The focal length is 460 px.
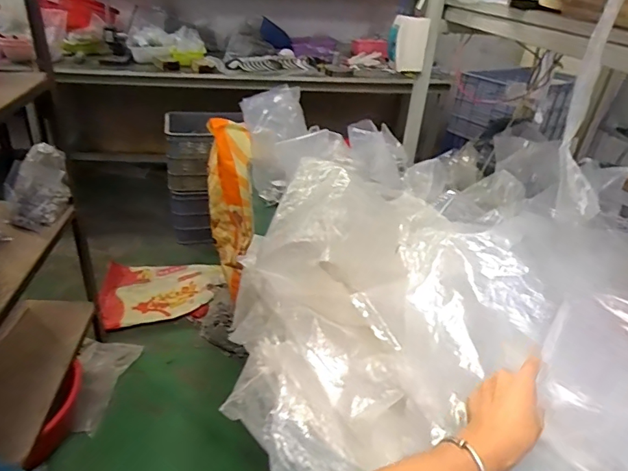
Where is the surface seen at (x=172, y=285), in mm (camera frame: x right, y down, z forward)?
(-608, 215, 1936)

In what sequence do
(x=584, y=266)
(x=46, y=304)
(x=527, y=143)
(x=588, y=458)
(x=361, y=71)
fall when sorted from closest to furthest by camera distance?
(x=588, y=458), (x=584, y=266), (x=527, y=143), (x=46, y=304), (x=361, y=71)

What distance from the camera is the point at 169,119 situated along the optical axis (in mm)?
2138

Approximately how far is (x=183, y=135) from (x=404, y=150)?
1.167 meters

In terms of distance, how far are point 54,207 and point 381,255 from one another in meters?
0.940

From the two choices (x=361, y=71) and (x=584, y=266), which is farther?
(x=361, y=71)

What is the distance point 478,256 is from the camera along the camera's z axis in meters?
0.675

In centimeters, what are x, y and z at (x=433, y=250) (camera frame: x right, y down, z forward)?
(17.3, 2.1, 70.0)

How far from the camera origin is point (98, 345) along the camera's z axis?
159.3 centimetres

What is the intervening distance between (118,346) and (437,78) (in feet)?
6.180

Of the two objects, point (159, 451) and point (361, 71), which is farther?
point (361, 71)

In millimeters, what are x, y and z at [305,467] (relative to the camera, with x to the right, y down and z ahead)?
(-12, 270, 542)

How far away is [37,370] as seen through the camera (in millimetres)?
1278

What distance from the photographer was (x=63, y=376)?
129.1cm

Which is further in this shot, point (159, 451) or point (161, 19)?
point (161, 19)

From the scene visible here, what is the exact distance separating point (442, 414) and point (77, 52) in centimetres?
219.2

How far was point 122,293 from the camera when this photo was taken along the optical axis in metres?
1.921

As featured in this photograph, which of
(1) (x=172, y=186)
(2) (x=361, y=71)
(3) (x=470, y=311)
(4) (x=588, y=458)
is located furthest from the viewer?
(2) (x=361, y=71)

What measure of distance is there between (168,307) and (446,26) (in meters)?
1.378

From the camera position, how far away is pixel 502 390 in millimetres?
495

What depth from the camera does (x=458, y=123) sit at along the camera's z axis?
2251 mm

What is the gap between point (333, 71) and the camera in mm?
2388

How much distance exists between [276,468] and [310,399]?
103 millimetres
